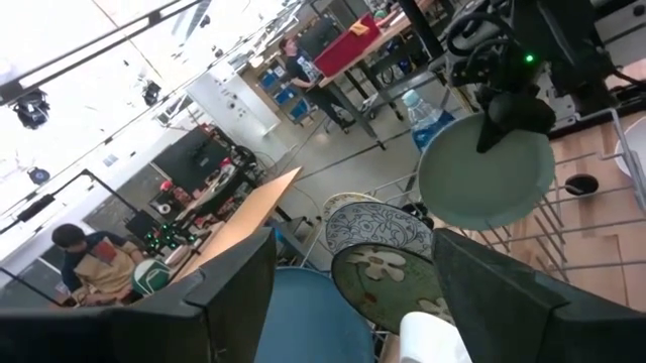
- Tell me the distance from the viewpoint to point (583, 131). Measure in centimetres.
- Along the camera's viewing axis, point (583, 131) is 63.7 centimetres out.
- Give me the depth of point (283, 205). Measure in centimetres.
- Along the camera's viewing axis, point (283, 205) is 382.4 centimetres out.
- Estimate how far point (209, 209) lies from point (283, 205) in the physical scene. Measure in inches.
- In the real scene, point (283, 205) and point (209, 209) are separated by 39.5 inches, point to point.
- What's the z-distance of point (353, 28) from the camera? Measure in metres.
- Point (353, 28) is at a depth of 2.696 metres.
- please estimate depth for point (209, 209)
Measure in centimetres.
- Point (209, 209) is at a depth of 300.0 centimetres.
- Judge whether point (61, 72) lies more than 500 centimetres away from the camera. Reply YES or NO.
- NO
